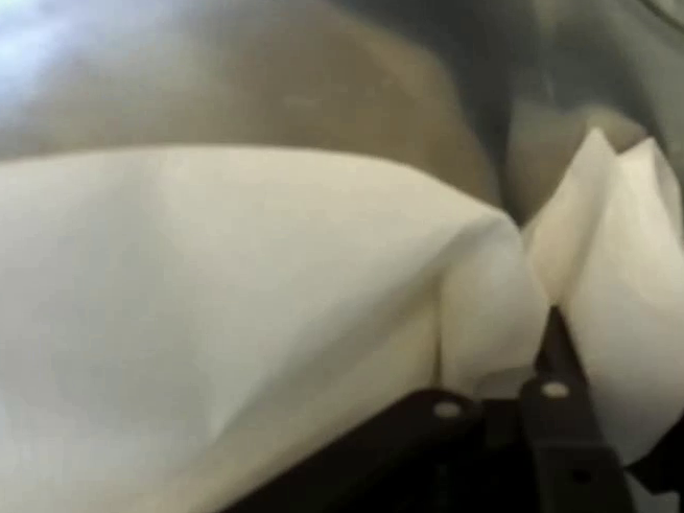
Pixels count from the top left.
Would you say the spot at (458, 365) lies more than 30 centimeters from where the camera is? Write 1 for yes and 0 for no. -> 0
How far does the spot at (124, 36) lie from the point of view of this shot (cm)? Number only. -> 13.4
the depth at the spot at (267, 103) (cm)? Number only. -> 14.2
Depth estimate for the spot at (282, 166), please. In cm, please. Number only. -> 13.8
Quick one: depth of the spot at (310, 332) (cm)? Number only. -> 13.8
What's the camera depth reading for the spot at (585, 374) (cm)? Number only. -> 13.6
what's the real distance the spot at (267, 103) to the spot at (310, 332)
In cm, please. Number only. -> 4.2
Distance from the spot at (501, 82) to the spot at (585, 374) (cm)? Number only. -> 5.6
